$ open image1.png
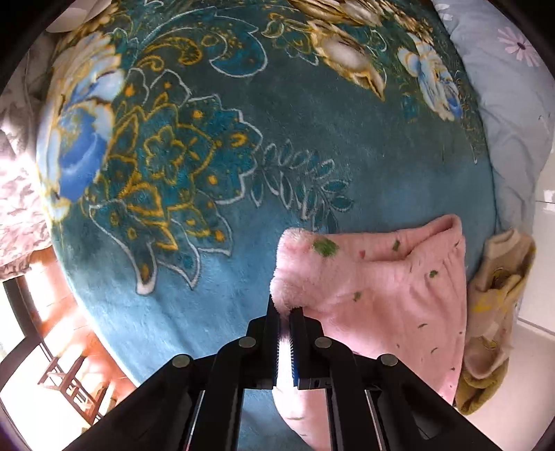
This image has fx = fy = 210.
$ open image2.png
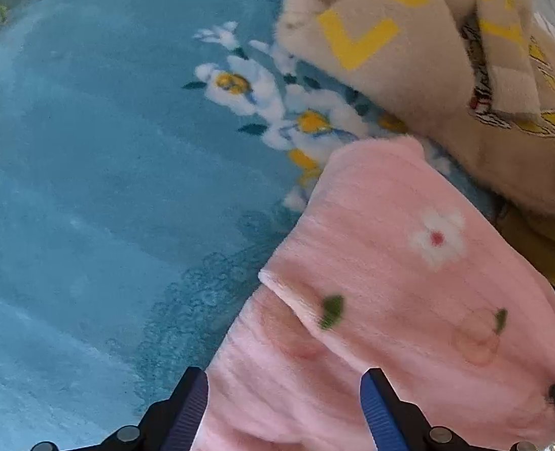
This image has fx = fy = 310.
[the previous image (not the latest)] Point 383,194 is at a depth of 9in.
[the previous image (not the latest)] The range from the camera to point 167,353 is 7in.
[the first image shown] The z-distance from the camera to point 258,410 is 8in.
